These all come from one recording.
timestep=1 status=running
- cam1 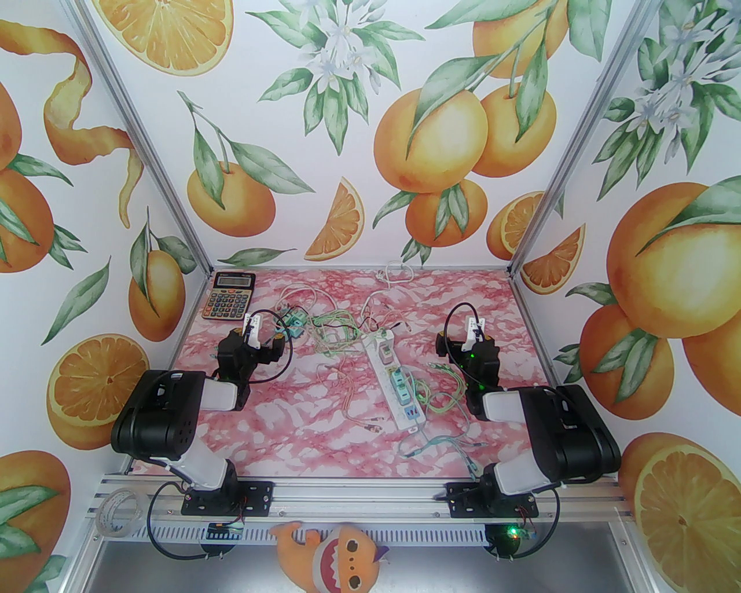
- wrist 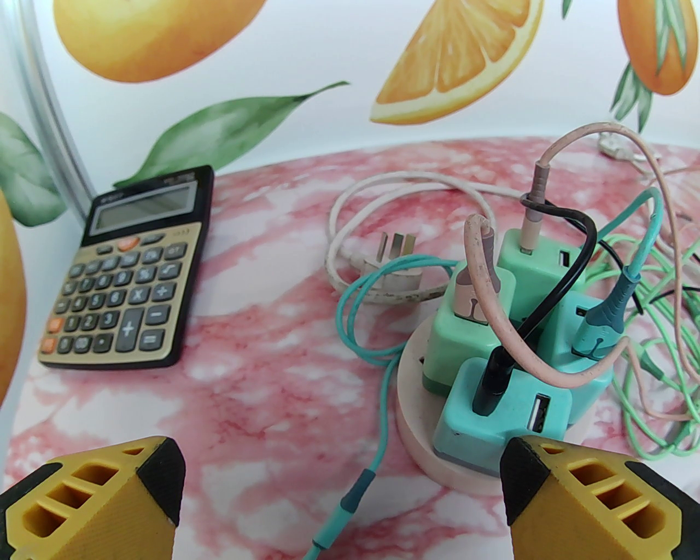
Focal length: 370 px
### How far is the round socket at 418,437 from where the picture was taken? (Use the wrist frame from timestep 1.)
14.1 cm

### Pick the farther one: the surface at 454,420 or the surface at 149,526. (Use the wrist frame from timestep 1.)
the surface at 454,420

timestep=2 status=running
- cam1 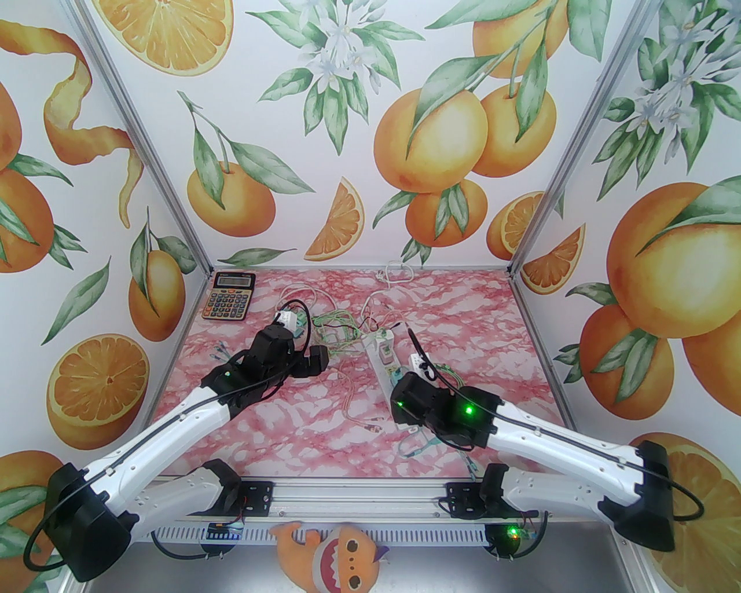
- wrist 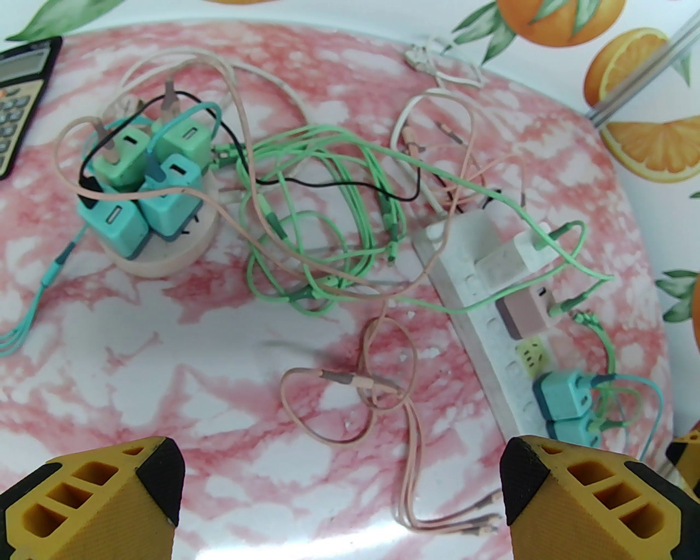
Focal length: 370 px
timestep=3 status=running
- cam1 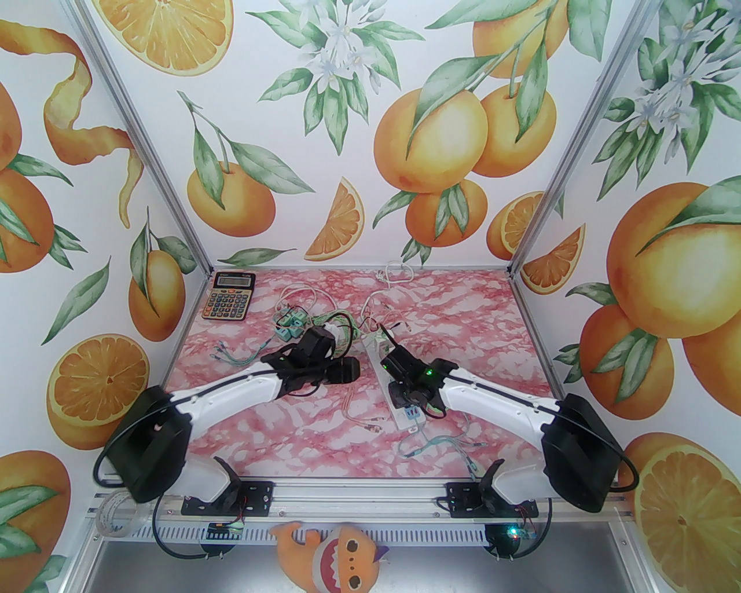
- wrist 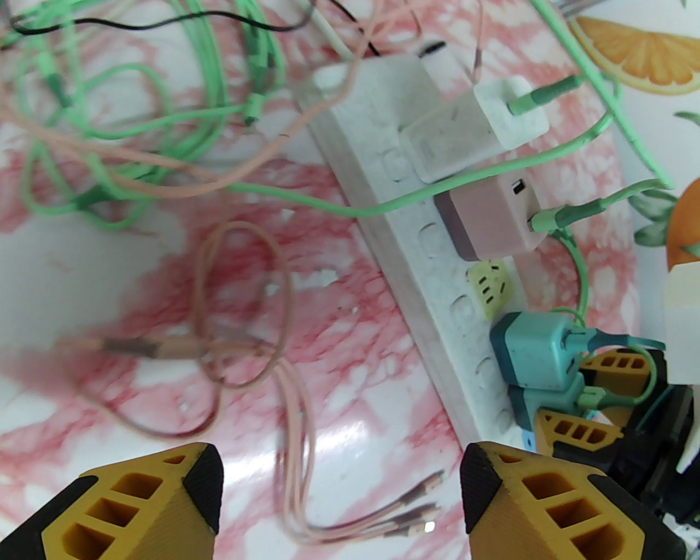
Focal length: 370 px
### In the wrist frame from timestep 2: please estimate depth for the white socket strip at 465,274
29.6 cm

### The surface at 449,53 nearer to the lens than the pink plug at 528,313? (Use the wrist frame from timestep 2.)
no

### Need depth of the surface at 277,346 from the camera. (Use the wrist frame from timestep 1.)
21.5 cm

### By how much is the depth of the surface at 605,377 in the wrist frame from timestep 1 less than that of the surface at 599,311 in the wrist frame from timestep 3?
24.9 cm

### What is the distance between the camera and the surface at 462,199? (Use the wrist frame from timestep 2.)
36.2 cm

